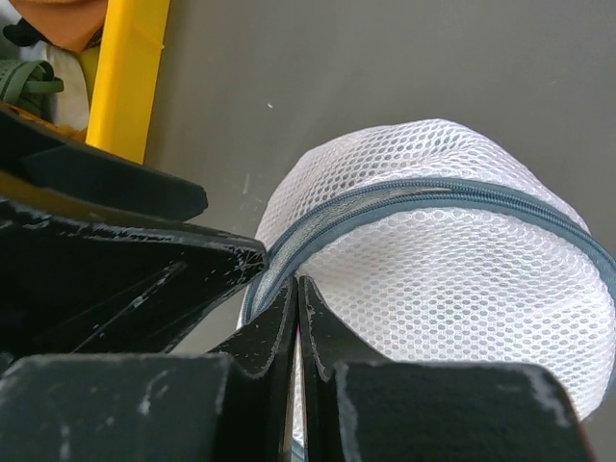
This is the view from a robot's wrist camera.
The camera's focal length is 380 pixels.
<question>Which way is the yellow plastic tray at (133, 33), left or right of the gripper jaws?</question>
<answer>left</answer>
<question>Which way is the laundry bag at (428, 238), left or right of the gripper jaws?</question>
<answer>right</answer>
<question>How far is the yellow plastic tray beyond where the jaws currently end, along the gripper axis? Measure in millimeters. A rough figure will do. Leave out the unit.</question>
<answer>193</answer>
